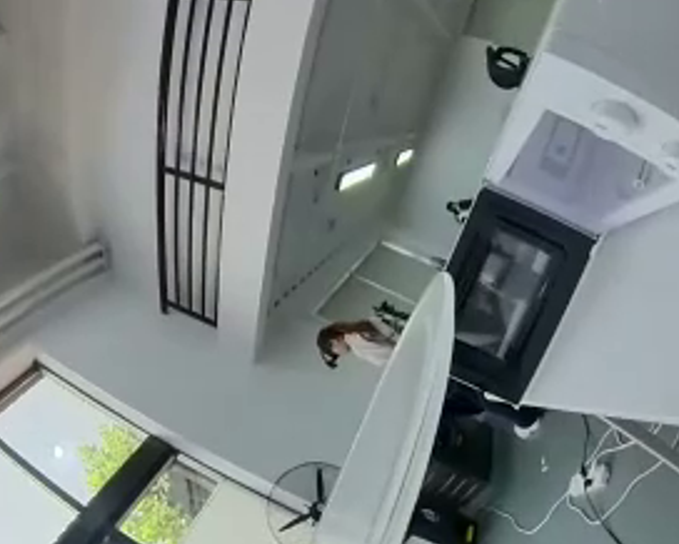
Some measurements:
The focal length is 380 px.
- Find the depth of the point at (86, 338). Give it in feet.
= 11.1
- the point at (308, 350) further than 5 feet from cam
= Yes
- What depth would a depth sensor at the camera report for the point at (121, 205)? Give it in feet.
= 12.1
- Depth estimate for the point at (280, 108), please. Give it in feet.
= 8.8
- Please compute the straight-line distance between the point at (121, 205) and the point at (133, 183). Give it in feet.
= 1.1
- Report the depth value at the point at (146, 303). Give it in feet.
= 13.0
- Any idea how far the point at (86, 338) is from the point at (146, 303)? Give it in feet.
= 2.5
